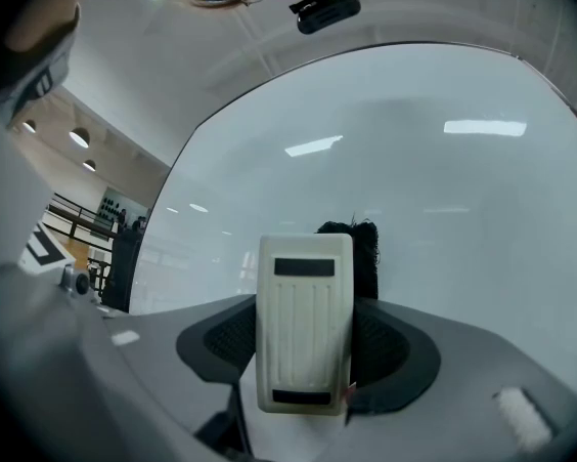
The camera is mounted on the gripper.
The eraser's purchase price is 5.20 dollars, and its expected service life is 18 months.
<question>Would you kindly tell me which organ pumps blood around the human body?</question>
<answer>The heart</answer>
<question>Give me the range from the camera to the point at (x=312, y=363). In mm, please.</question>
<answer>72 mm.</answer>
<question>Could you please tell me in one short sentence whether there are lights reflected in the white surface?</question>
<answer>Yes, lights are reflected in the white surface.</answer>
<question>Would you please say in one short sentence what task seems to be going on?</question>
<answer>A black mark is being wiped off a white surface with an eraser.</answer>
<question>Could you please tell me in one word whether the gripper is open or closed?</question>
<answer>Closed</answer>
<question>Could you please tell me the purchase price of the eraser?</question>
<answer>5.20 dollars</answer>
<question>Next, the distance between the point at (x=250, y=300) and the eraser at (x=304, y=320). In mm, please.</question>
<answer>32 mm.</answer>
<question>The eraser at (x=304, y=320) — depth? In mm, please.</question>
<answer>76 mm.</answer>
